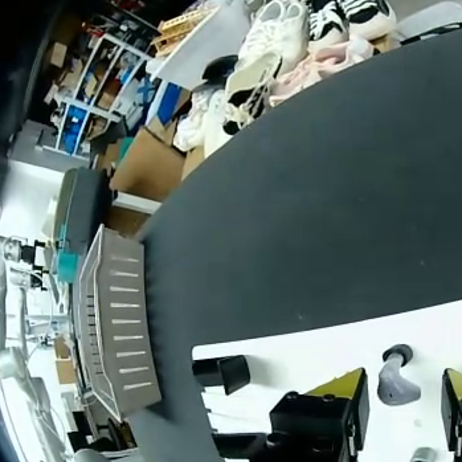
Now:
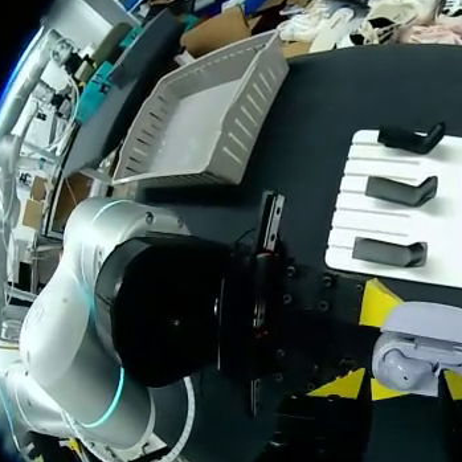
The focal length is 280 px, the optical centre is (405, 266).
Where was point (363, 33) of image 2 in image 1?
[232, 118]
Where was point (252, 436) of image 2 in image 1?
out of view
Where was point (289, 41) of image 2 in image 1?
[189, 151]
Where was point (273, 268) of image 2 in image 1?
moved
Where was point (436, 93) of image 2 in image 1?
[241, 243]
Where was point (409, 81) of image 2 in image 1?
[215, 233]
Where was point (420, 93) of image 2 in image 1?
[226, 252]
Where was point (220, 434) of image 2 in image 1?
out of view
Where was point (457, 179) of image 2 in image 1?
hidden
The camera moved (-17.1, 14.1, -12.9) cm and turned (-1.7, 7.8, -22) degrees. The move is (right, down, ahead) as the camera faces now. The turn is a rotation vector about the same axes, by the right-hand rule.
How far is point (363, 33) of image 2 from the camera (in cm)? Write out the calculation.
Match in image 1: (232, 118)
Lens distortion: too large to triangulate
Depth ~ 52.9 cm
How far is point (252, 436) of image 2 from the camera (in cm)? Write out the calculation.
Match in image 1: out of view, so can't triangulate
Depth ~ 27.0 cm
